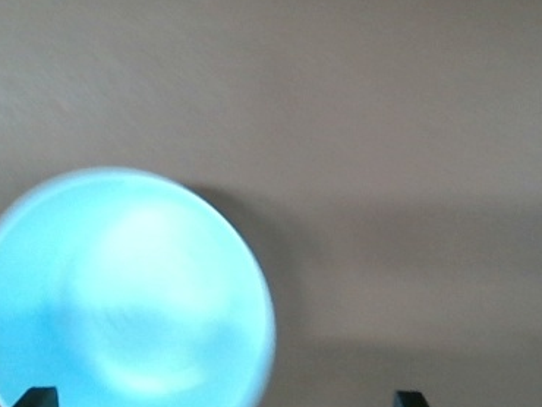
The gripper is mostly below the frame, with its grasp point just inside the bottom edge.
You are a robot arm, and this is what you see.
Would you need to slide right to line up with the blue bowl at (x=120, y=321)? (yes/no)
No.
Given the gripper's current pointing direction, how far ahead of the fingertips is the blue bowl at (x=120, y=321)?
About 10 cm along the axis.
